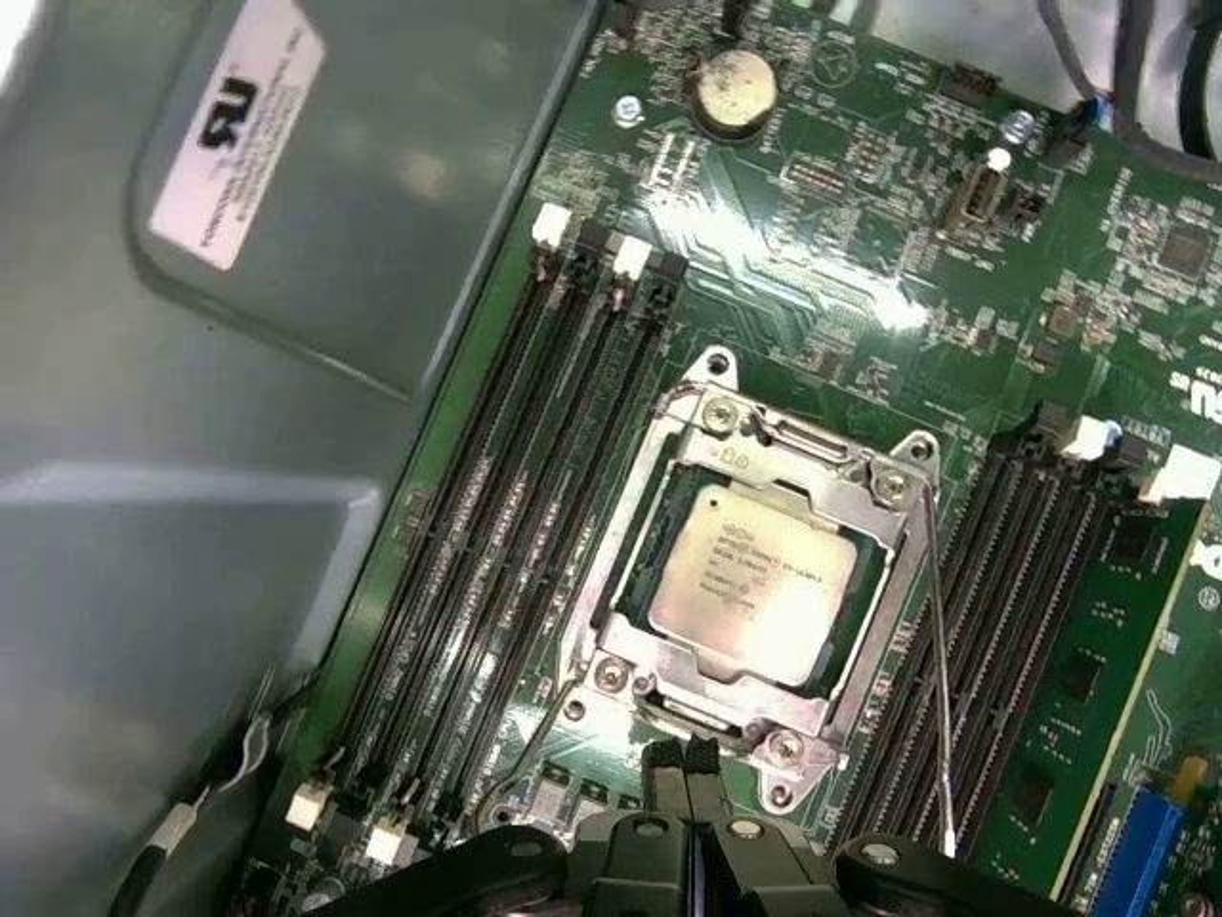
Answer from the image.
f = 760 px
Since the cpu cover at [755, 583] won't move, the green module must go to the left in the image to meet it.
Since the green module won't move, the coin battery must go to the right in the image to meet it.
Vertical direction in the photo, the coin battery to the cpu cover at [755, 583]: down.
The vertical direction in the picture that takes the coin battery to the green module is down.
